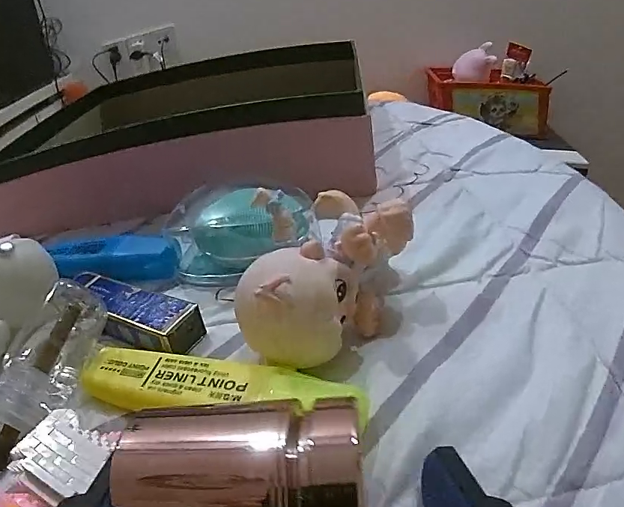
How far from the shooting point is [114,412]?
13.8 centimetres

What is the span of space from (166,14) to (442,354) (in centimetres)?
140.1

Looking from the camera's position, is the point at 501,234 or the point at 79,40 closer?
the point at 501,234

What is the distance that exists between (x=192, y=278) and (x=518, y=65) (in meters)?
1.310

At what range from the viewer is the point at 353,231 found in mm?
145

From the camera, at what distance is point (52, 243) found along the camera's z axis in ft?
0.856

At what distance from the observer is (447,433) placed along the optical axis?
117 mm

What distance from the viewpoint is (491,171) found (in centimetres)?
25.8

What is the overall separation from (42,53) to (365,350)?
4.838 feet

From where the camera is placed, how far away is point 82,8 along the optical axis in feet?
3.895

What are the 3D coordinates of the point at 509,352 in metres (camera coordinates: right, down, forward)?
(0.065, 0.030, 0.139)

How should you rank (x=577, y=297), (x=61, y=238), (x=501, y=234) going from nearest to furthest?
(x=577, y=297) < (x=501, y=234) < (x=61, y=238)

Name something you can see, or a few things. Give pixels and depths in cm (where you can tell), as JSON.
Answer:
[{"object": "small glass bottle", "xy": [60, 347]}, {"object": "pink doll", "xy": [313, 294], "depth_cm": 13.5}, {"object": "rose-gold metal canister", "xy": [240, 496], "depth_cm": 7.8}, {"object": "yellow highlighter", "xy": [202, 384], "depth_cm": 13.2}, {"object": "pink open-topped box", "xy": [180, 152], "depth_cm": 24.2}, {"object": "pale striped cover", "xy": [553, 347], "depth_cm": 13.8}]

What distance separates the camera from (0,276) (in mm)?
168

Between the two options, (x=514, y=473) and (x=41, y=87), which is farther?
(x=41, y=87)

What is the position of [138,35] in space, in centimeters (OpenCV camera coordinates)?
(-50.9, -69.5, 124.4)

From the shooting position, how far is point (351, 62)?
16.25 inches

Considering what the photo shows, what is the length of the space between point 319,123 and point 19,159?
0.187 m
